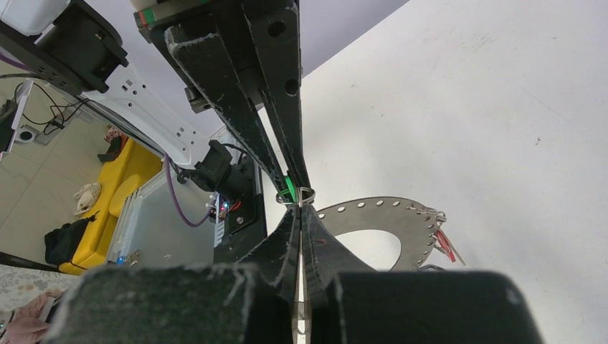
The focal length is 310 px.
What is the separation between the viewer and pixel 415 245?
0.656ft

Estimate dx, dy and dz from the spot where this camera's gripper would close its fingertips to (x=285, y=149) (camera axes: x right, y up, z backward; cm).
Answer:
(-1.0, 3.3, -3.4)

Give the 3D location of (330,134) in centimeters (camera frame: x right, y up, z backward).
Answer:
(5.1, 7.8, -60.2)

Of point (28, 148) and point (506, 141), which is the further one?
point (28, 148)

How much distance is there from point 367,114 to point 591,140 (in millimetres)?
319

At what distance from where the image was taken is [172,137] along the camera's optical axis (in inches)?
21.35

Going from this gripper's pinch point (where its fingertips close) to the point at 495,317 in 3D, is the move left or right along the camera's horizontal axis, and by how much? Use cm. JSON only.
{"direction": "right", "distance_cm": 2.0}

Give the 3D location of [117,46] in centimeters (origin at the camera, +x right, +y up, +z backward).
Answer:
(-25.6, 17.5, -41.9)

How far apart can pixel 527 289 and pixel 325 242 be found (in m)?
0.305

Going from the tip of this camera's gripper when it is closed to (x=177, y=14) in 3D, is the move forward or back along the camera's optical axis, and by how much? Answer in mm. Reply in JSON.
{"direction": "back", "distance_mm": 26}

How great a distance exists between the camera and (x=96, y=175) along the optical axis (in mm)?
3013

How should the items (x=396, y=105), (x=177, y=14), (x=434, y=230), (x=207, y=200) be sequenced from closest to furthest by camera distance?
(x=177, y=14), (x=434, y=230), (x=396, y=105), (x=207, y=200)

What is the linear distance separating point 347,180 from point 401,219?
0.330m

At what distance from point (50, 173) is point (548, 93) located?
337.3cm

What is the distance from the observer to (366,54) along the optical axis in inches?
26.86

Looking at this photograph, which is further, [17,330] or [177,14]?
[17,330]

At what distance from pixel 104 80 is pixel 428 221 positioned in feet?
1.495

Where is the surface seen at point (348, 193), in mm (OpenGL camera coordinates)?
(70, -31, -497)

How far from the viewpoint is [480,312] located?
3.0cm

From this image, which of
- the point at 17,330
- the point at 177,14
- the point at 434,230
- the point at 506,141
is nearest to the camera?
the point at 177,14

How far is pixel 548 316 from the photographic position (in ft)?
0.917

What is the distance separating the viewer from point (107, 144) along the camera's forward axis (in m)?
3.302

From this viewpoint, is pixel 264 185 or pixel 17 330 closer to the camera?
pixel 264 185

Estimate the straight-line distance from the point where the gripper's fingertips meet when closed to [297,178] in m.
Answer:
0.046

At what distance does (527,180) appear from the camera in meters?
0.351

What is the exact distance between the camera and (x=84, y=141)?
10.140ft

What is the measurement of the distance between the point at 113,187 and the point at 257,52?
2.921 metres
